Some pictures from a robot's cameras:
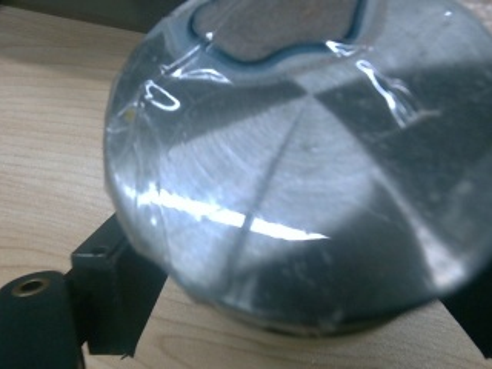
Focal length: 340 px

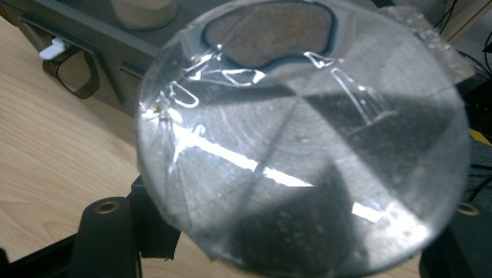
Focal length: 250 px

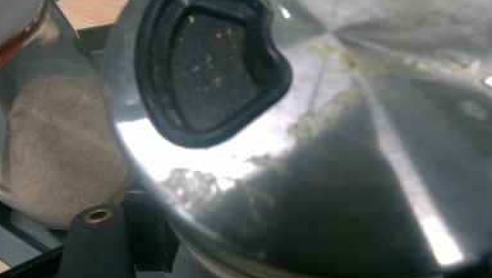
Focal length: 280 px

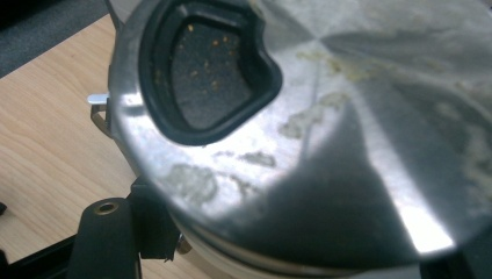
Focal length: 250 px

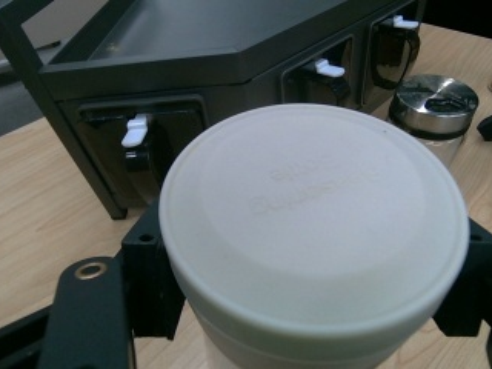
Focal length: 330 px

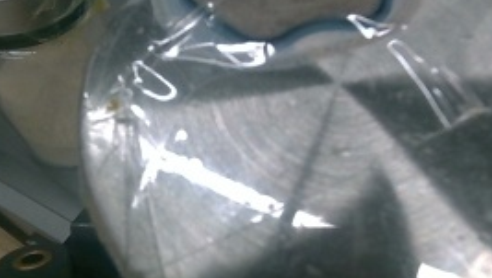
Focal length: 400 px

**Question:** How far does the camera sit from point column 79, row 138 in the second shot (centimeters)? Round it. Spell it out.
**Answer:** Twenty-nine centimetres

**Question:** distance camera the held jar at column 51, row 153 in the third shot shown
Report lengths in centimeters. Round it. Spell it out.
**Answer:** Thirteen centimetres

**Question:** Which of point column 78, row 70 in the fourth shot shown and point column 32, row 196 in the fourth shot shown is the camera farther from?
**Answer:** Point column 78, row 70 in the fourth shot shown

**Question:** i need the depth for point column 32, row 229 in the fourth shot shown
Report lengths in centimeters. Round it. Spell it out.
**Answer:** Twenty-six centimetres

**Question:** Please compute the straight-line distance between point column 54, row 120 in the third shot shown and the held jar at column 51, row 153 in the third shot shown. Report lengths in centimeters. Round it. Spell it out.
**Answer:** Two centimetres

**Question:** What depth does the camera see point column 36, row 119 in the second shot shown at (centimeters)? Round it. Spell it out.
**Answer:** Thirty centimetres

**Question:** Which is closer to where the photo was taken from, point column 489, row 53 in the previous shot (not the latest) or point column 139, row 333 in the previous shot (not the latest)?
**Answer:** Point column 139, row 333 in the previous shot (not the latest)

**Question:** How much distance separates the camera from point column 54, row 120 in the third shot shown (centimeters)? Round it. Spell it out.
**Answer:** Fourteen centimetres

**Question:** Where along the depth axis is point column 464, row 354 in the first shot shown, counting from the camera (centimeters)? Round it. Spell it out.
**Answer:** Eleven centimetres

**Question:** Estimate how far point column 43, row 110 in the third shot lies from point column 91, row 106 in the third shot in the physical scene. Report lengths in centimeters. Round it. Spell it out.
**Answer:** Two centimetres

